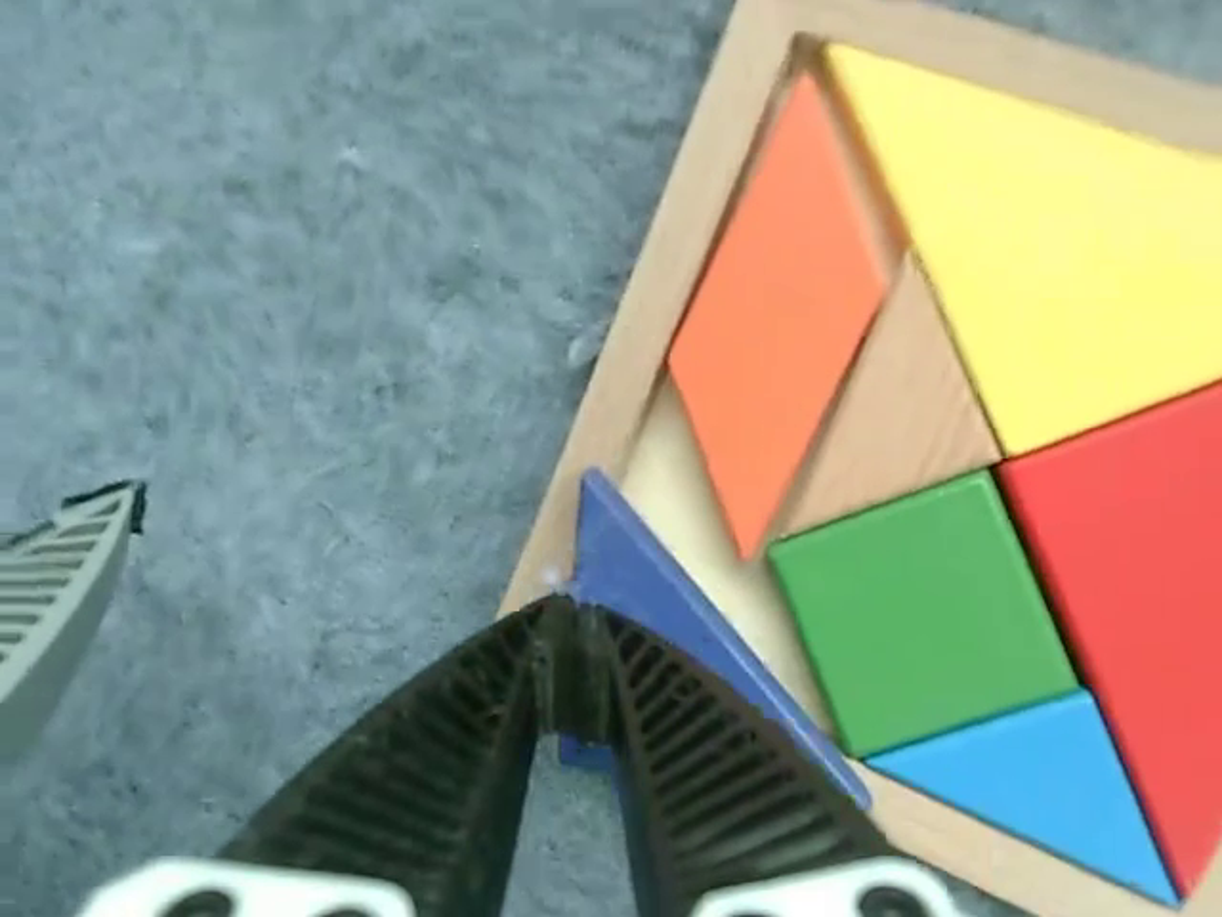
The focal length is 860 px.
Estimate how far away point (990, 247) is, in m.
0.124
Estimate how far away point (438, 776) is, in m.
0.089
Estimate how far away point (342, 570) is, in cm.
15.7
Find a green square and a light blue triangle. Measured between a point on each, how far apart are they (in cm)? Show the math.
Green square: pixel (921, 608), depth ≈ 12.7 cm
Light blue triangle: pixel (1032, 774), depth ≈ 12.5 cm
Difference in the image plane ≈ 2.8 cm
Depth difference = 12.7 − 12.5 = 0.2 cm
Total distance = √(difference in the image plane² + depth difference²) = √(2.8² + 0.2²) = 2.8 cm
